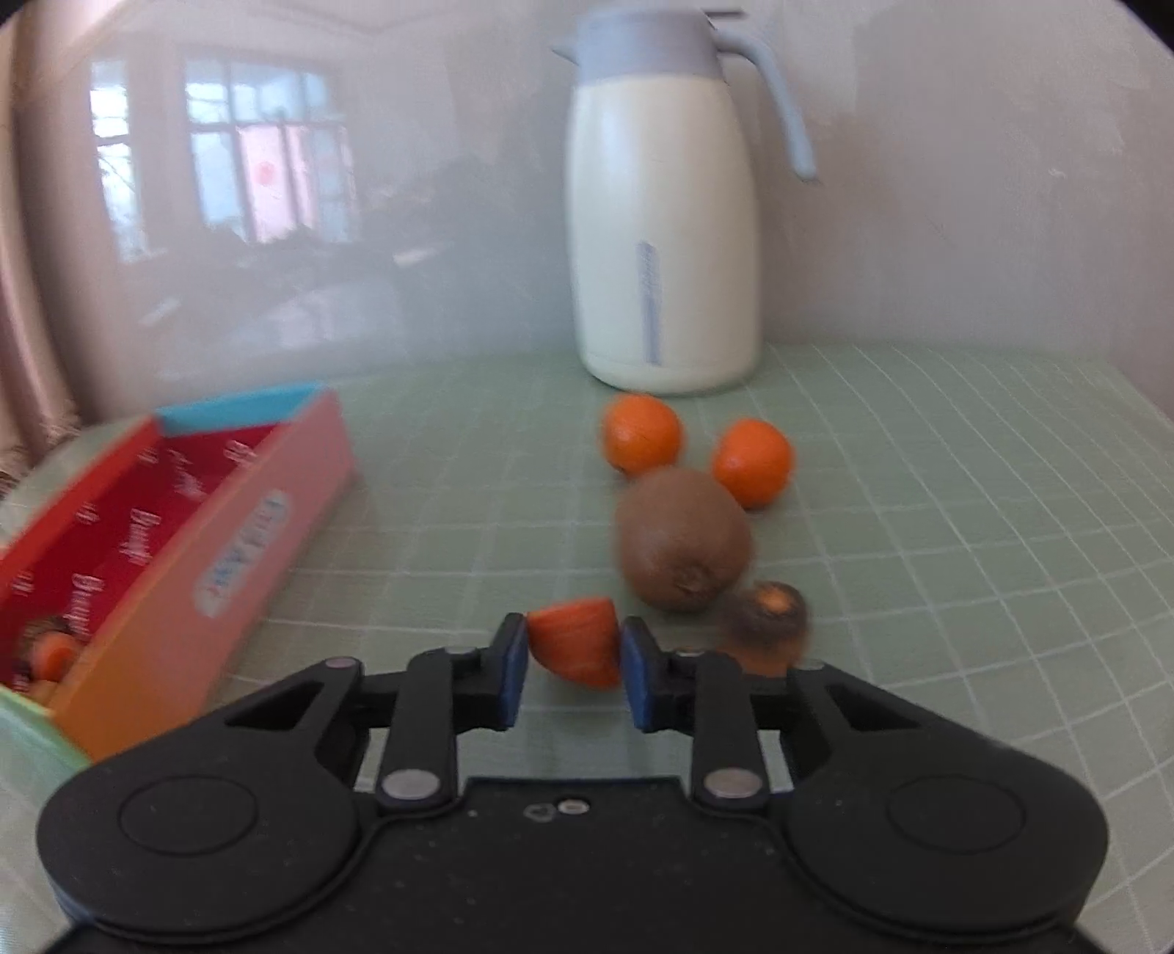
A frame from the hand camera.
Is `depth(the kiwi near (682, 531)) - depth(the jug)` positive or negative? negative
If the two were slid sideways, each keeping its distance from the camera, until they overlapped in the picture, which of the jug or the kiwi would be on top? the kiwi
